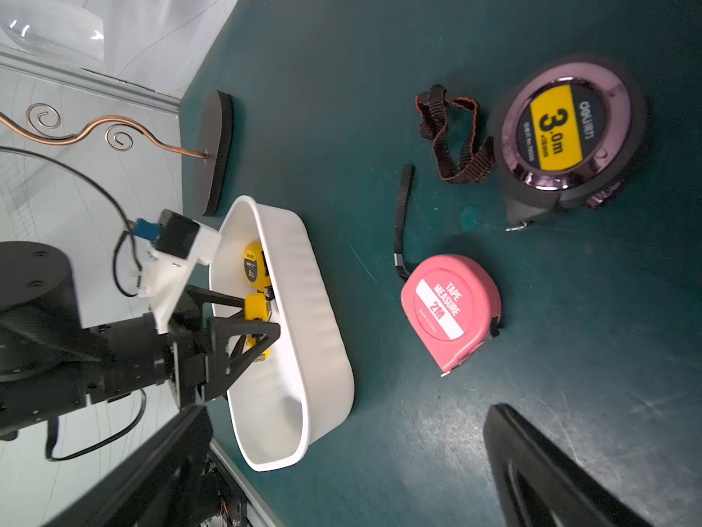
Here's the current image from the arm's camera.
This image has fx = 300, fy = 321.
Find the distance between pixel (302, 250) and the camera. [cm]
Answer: About 30.7 centimetres.
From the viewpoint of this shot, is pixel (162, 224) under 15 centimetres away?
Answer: No.
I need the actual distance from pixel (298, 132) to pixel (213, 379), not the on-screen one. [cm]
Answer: About 26.4 centimetres.
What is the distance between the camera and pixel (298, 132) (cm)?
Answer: About 34.8 centimetres.
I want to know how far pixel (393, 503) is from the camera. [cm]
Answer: About 24.3 centimetres.
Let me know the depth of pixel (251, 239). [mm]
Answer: About 383 millimetres.
